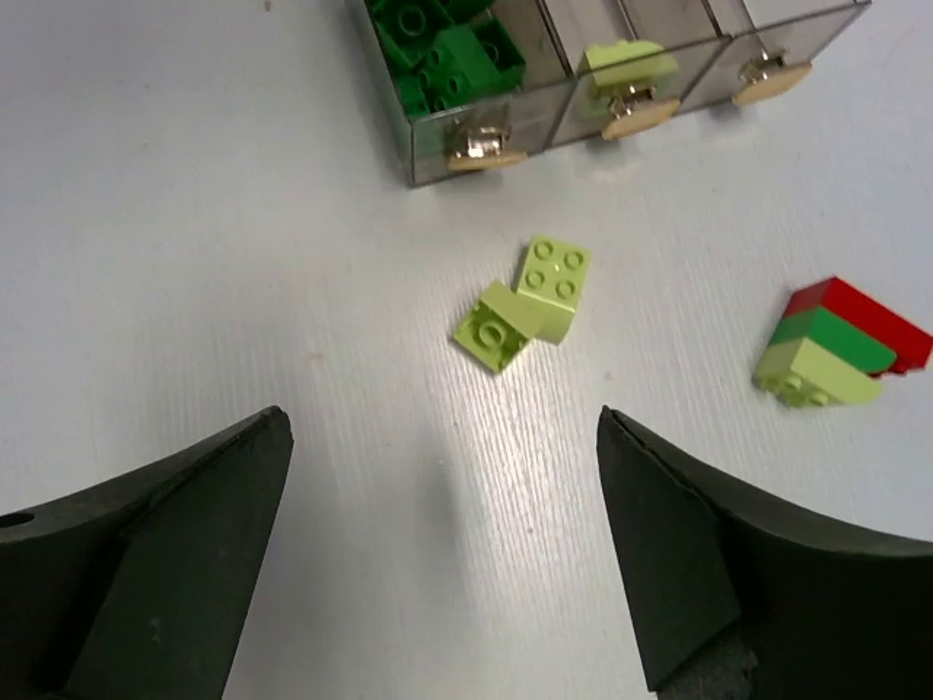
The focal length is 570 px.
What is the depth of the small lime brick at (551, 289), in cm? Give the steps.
Real size ≈ 3.1 cm
Edges: (518, 280), (579, 298)
Size in the image = √((579 - 518)² + (298 - 280)²) = 64 px
Depth = focal length × real size / size in the image = 570 × 3.1 / 64 = 27.6 cm
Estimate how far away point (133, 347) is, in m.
0.280
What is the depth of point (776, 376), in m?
0.293
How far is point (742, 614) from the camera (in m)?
0.072
